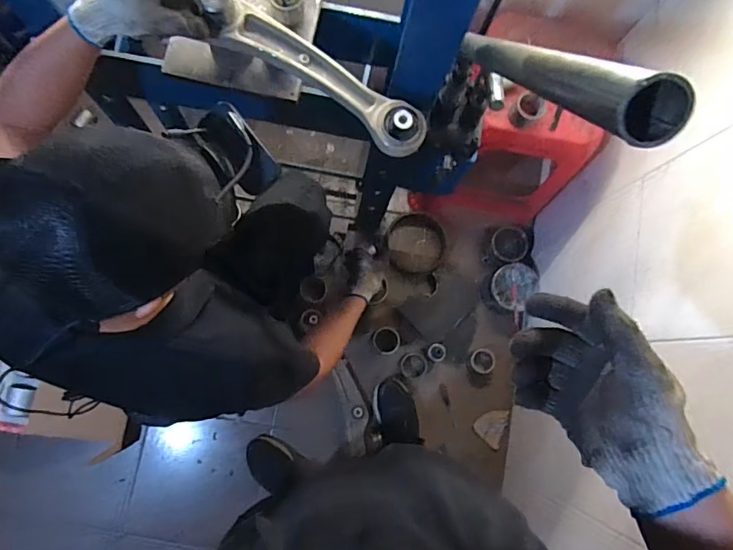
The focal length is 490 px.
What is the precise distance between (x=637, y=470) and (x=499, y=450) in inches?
37.63

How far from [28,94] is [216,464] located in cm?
93.5

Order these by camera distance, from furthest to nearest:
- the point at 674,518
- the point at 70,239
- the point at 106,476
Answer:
the point at 106,476
the point at 70,239
the point at 674,518

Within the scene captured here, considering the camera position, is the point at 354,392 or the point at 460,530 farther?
the point at 354,392

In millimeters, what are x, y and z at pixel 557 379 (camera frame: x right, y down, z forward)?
(157, 86, 411)

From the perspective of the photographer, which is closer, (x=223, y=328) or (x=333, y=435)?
(x=223, y=328)

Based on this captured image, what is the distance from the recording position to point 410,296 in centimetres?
130.9

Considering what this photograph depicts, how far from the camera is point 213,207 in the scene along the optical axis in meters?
0.485

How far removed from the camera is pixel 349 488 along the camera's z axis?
0.444 meters

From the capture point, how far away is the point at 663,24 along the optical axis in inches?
37.38

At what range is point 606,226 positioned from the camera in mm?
1022

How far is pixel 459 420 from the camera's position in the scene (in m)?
1.252

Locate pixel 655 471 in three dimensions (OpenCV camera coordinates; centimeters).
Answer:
(19.0, 13.0, 33.2)

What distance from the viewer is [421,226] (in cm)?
133.0

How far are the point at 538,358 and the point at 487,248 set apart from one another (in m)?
0.938

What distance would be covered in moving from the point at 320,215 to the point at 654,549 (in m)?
0.855

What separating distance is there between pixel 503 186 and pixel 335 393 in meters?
0.694

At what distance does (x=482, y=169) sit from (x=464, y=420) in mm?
652

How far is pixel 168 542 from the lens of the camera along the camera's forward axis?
1.207m

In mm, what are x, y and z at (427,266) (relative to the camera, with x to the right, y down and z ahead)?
(163, -22, 1330)

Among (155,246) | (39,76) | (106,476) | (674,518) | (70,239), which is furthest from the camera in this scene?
(106,476)

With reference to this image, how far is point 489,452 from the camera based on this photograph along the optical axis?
123.0 centimetres

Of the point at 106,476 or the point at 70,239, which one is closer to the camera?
the point at 70,239
